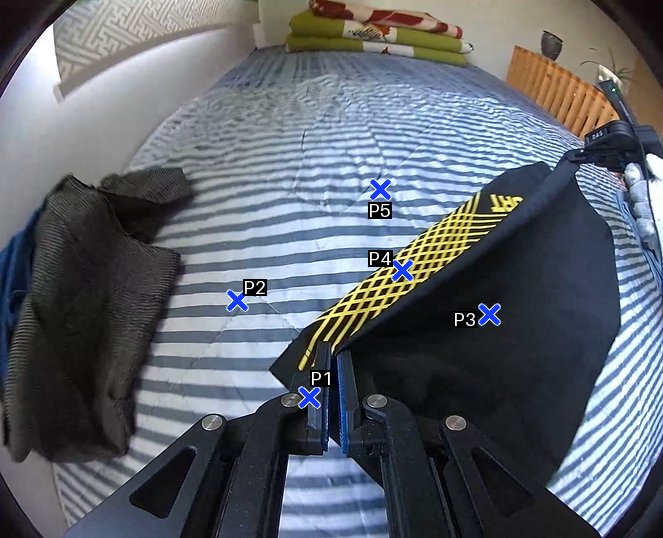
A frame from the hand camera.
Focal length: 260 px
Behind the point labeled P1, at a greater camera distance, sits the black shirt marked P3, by 3.1 inches.
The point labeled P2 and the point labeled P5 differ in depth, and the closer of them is the point labeled P2.
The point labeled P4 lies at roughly 7.6 inches from the camera.
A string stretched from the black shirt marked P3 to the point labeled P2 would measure 7.4 inches.
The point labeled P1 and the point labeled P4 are 5.4 inches apart.
